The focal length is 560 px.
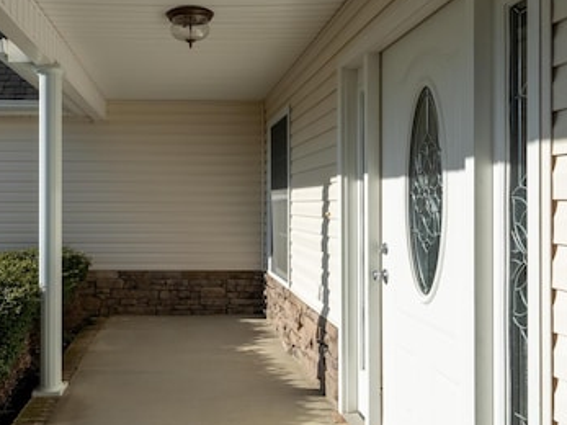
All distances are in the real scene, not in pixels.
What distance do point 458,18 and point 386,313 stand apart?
1.58 m

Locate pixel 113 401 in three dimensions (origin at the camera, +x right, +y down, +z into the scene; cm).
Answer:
(-121, 135, 386)

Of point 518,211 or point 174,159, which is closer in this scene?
point 518,211

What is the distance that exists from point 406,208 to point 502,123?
3.01 ft

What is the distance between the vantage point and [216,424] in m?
3.53

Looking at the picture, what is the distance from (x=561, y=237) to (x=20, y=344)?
3.10 metres

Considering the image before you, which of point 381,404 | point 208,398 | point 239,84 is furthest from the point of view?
point 239,84

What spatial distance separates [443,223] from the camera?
261 cm

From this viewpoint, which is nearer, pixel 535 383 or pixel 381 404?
pixel 535 383

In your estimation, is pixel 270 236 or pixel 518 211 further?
pixel 270 236

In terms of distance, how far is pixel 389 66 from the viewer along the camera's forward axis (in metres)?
3.26

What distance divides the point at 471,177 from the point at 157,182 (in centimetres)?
517

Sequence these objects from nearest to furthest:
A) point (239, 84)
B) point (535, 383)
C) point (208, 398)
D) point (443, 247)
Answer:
point (535, 383), point (443, 247), point (208, 398), point (239, 84)

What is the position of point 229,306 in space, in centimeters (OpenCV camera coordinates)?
(-69, 118, 702)

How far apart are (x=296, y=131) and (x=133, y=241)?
2.81m

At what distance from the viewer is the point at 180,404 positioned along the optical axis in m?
3.84

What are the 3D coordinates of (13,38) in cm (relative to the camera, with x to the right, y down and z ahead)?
(-163, -106, 321)

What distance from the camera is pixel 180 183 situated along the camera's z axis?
6.96m

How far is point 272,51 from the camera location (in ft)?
15.6

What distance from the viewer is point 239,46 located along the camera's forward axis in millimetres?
4565

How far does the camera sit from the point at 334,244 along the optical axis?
156 inches

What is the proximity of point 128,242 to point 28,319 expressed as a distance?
10.6ft

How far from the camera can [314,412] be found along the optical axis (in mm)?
3817
